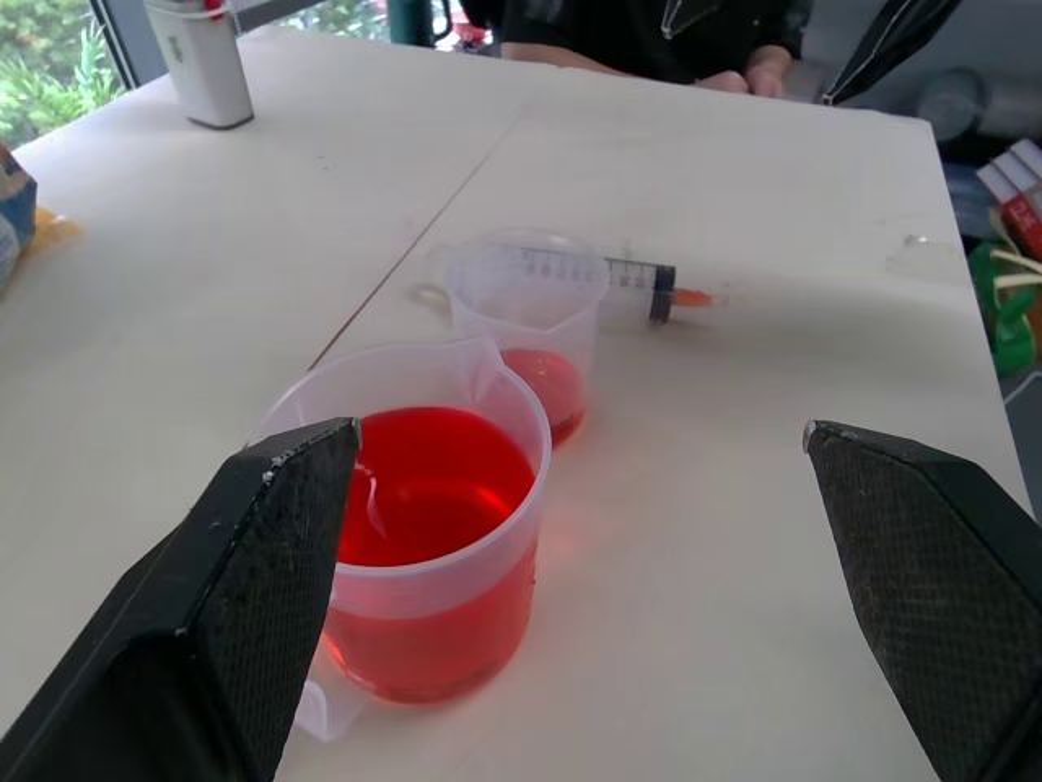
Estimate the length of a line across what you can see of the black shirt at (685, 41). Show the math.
Actual span ≈ 43.4 cm
Endpoints: (503, 41), (800, 41)
Span in the image = 800 - 503 = 297 px
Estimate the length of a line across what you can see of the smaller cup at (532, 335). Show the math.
Actual span ≈ 6.8 cm
Endpoints: (453, 320), (594, 347)
Span in the image = √((594 - 453)² + (347 - 320)²) = 144 px
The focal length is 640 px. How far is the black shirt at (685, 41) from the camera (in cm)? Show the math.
Distance from the camera = focal length × actual span / span in the image = 640 × 43.4 / 297 = 93.5 cm
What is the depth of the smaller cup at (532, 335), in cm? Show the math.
Distance from the camera = focal length × actual span / span in the image = 640 × 6.8 / 144 = 30.2 cm
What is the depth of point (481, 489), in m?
0.244
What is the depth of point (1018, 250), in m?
1.200
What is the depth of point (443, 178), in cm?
51.4
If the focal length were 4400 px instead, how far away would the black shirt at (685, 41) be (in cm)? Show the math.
Distance from the camera = focal length × actual span / span in the image = 4400 × 43.4 / 297 = 643.0 cm
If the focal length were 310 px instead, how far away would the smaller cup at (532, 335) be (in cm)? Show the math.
Distance from the camera = focal length × actual span / span in the image = 310 × 6.8 / 144 = 14.6 cm
